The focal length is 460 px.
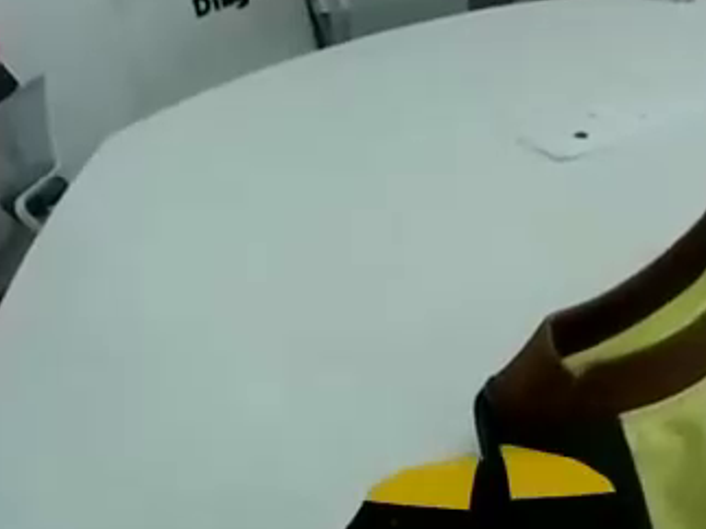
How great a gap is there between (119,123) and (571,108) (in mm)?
2342

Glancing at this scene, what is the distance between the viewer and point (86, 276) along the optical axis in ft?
1.04

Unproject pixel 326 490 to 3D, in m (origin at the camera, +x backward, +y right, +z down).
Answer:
(-0.139, -0.012, 0.073)

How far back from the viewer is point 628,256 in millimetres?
176

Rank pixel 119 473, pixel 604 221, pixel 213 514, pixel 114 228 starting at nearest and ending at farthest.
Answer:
pixel 213 514
pixel 119 473
pixel 604 221
pixel 114 228

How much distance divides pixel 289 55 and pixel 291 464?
7.938 feet

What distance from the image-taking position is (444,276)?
0.20 meters

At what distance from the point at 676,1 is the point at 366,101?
0.77 meters

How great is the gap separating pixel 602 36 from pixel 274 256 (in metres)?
0.51

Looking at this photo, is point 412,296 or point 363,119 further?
point 363,119

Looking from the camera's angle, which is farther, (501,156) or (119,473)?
(501,156)

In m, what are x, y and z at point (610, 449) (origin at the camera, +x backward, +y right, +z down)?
(-0.106, 0.068, 0.053)

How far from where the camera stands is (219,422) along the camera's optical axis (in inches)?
6.87

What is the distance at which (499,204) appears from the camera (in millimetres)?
235

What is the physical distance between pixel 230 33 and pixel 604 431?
2.44 m

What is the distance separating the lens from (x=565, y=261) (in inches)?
7.35

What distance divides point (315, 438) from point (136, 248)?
9.32 inches

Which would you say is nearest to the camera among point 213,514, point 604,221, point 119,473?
point 213,514

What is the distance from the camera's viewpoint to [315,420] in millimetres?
163

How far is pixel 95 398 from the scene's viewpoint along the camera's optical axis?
0.21 meters

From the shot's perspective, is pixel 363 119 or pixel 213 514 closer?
pixel 213 514

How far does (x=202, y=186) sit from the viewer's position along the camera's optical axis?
37.7 cm

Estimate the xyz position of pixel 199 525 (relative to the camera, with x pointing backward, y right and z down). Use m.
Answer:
(-0.139, -0.059, 0.090)
